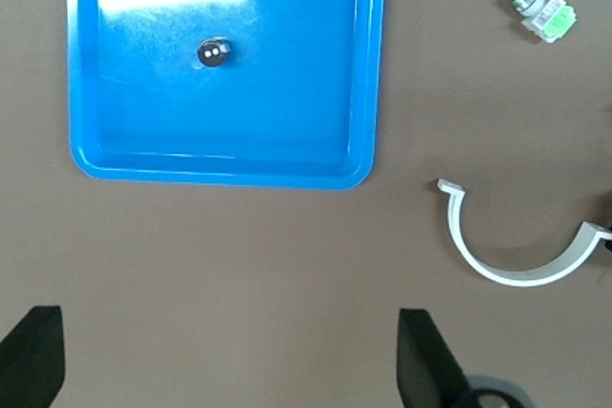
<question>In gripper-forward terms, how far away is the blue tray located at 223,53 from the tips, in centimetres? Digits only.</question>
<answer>43.4</answer>
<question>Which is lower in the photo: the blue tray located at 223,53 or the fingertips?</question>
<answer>the fingertips</answer>
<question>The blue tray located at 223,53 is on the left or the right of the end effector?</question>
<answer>left</answer>
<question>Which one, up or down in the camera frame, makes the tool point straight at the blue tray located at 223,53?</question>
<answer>up</answer>
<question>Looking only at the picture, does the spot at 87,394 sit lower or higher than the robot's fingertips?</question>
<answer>lower</answer>
